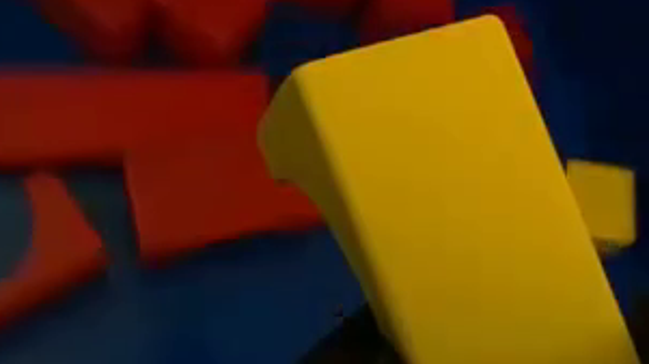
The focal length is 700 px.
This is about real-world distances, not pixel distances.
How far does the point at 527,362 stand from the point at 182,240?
0.155 m

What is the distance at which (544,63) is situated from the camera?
1.006 ft

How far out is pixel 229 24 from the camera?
0.807ft

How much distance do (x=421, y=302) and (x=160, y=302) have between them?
17.7 centimetres

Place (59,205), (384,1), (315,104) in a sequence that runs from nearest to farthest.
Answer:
(315,104)
(59,205)
(384,1)

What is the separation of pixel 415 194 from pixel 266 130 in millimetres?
28

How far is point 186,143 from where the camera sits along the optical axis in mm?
230

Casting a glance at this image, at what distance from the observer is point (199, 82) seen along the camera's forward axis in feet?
0.816

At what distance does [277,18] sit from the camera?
281mm

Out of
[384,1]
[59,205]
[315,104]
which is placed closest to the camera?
[315,104]

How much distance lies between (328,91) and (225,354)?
0.583 ft

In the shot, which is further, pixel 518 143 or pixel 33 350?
pixel 33 350

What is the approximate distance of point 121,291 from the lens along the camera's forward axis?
241 mm

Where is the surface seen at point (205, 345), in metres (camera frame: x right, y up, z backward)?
(-0.038, -0.054, -0.242)

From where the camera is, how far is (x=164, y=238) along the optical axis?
0.721 ft

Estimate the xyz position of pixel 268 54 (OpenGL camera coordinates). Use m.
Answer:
(-0.020, 0.048, -0.275)

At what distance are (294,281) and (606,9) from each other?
168 mm

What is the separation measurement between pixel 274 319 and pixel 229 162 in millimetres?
58

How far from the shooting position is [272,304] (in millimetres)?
250

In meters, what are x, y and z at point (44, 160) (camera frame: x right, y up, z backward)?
(-0.084, 0.007, -0.232)

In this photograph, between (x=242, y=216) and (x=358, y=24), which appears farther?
(x=358, y=24)

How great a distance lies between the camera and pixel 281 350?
247 millimetres

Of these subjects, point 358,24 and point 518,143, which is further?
point 358,24
